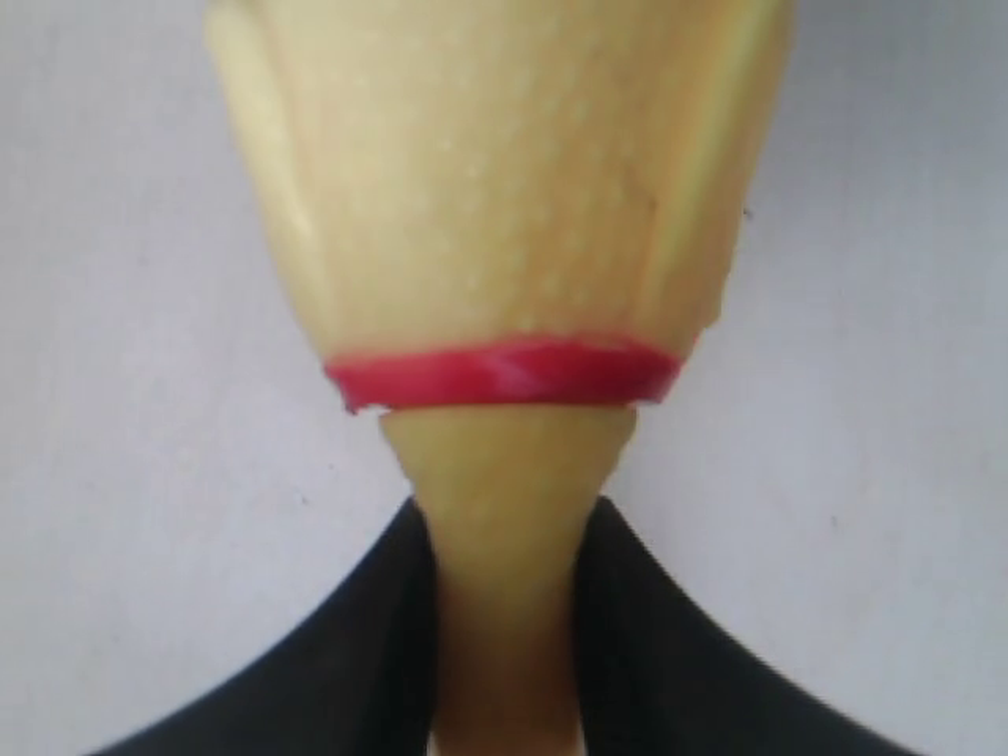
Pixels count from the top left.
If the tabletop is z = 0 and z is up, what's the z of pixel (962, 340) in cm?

About 0.0 cm

